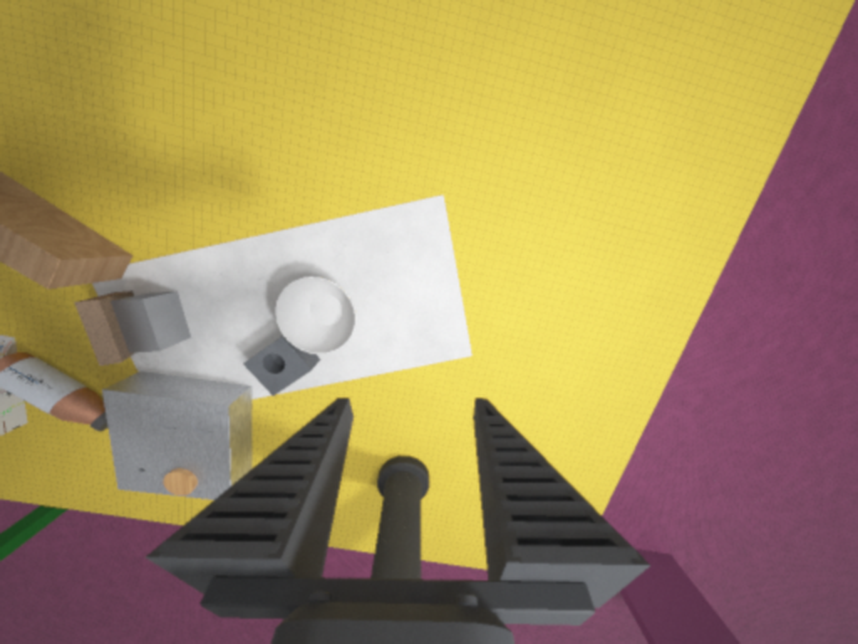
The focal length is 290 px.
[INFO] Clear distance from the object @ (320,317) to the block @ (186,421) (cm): 12
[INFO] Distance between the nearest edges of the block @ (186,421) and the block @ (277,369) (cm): 5
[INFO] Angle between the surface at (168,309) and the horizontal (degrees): 90
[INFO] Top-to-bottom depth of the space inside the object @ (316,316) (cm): 4
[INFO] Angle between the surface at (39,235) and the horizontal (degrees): 89
